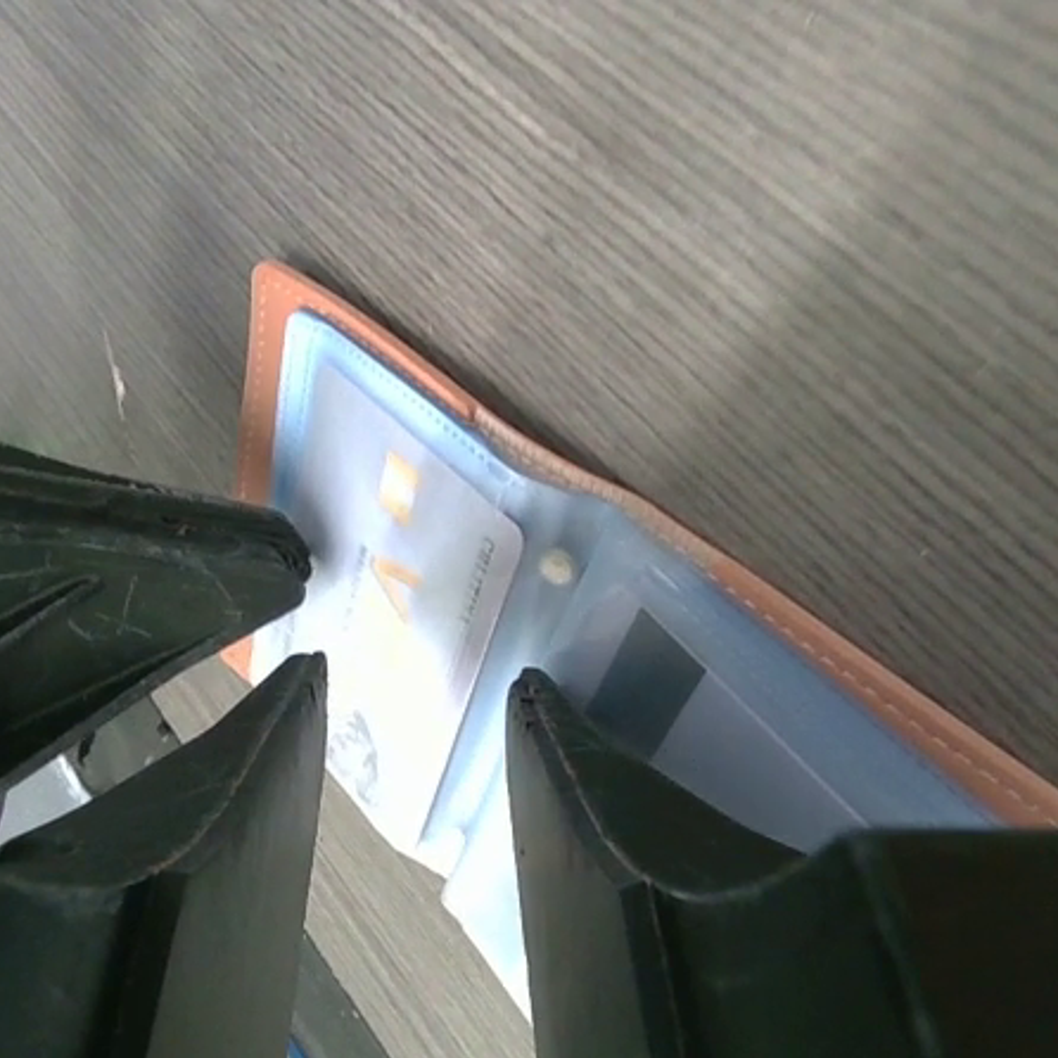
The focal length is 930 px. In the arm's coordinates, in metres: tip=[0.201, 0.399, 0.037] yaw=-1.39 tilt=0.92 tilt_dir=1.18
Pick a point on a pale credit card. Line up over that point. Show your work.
Pale credit card: pixel (413, 551)
Where the gripper would land: (478, 649)
Error right in the picture: about -0.016 m
Error up in the picture: about 0.014 m
Picture right, in the arm's axes = (cos(yaw), sin(yaw)) = (cos(-1.39), sin(-1.39)) = (0.180, -0.984)
Picture up, in the arm's axes = (-sin(yaw), cos(yaw)) = (0.984, 0.180)
Move = error right * picture right + error up * picture up = -0.016 * (0.180, -0.984) + 0.014 * (0.984, 0.180) = (0.011, 0.018) m
Target = tip + move = (0.201, 0.399) + (0.011, 0.018) = (0.212, 0.417) m
Distance to move = sqrt(0.011^2 + 0.018^2) = 0.021 m
Lined up before the move (within 0.02 m)? 0.021 >= 0.02, so no
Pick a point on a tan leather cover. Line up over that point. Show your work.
Tan leather cover: pixel (966, 757)
Where the gripper would land: (478, 649)
Error right in the picture: about 0.074 m
Error up in the picture: about 0.015 m (measured parallel to the ground, though from here the point appears below the landing spot)
Picture right, in the arm's axes = (cos(yaw), sin(yaw)) = (cos(-1.39), sin(-1.39)) = (0.180, -0.984)
Picture up, in the arm's axes = (-sin(yaw), cos(yaw)) = (0.984, 0.180)
Move = error right * picture right + error up * picture up = 0.074 * (0.180, -0.984) + 0.015 * (0.984, 0.180) = (0.028, -0.070) m
Target = tip + move = (0.201, 0.399) + (0.028, -0.070) = (0.229, 0.329) m
Distance to move = sqrt(0.028^2 + (-0.070)^2) = 0.075 m
Lined up before the move (within 0.02 m)? 0.075 >= 0.02, so no
